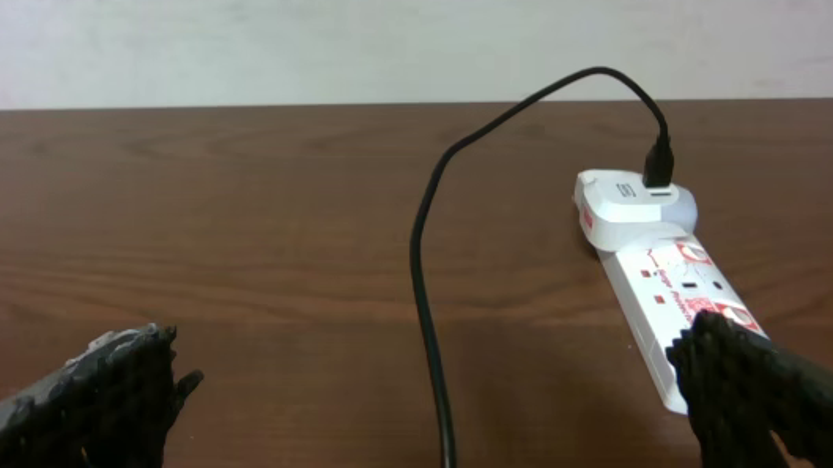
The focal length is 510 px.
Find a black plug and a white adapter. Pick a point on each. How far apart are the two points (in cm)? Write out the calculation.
Black plug: at (658, 167), depth ≈ 33.4 cm
White adapter: at (636, 218), depth ≈ 32.8 cm
Offset across the image ≈ 3.7 cm
Depth offset = 33.4 - 32.8 = 0.6 cm
Total distance = √(offset across the image² + depth offset²) = √(3.7² + 0.6²) = 3.7 cm
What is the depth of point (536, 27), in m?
0.573
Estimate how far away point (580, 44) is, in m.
0.581
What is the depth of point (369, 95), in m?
0.622
